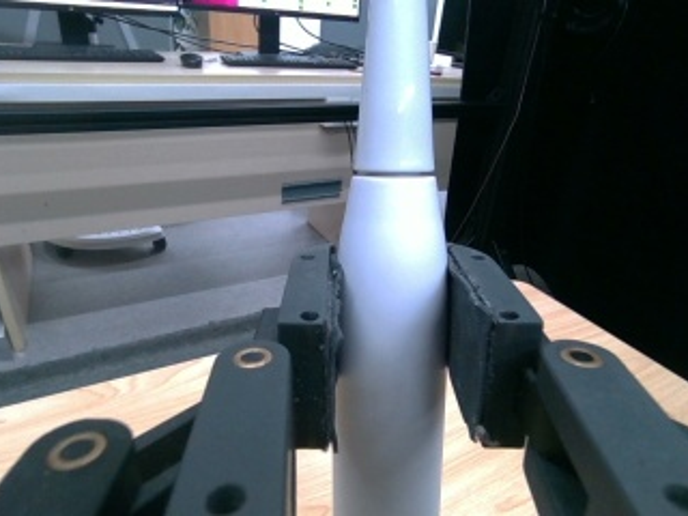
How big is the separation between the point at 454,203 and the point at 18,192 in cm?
119.3

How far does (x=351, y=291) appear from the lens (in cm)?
9.6

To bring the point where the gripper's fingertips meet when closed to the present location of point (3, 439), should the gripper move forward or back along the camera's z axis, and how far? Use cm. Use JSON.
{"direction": "forward", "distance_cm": 23.0}

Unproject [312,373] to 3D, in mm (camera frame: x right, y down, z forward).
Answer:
(-5, 19, 77)

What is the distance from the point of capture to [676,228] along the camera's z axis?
45.27 inches

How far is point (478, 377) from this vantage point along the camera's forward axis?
0.265 ft

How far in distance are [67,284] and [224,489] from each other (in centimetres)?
172.6

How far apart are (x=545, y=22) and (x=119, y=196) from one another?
3.896 ft

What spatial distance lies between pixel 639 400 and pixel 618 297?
147.1 centimetres

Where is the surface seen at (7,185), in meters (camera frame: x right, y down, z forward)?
(-0.796, -0.170, 1.088)

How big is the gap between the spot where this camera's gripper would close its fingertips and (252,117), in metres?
0.935

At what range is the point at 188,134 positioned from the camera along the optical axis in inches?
48.59

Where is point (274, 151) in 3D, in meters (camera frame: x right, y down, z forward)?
(-0.206, -0.314, 1.374)

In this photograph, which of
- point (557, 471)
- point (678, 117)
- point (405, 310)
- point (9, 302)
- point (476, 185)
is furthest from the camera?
point (476, 185)

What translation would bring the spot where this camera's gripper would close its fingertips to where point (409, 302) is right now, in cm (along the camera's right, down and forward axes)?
(0.4, 0.1, -2.0)

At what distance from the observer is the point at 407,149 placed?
94 mm

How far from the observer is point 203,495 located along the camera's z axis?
0.156 ft

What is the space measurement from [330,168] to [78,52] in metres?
0.759

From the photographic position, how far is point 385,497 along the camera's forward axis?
0.101m

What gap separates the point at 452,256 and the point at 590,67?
145.5 cm

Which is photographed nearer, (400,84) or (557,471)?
(557,471)

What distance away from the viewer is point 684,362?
1180 mm

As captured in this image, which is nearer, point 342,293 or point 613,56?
point 342,293

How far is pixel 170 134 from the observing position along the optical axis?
121.4 cm

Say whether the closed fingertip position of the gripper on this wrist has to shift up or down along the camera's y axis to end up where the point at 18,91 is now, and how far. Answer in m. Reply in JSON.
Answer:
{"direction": "up", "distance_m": 0.340}

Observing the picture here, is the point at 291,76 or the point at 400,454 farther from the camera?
the point at 291,76

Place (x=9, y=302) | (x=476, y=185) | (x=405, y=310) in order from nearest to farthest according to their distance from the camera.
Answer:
(x=405, y=310) < (x=9, y=302) < (x=476, y=185)
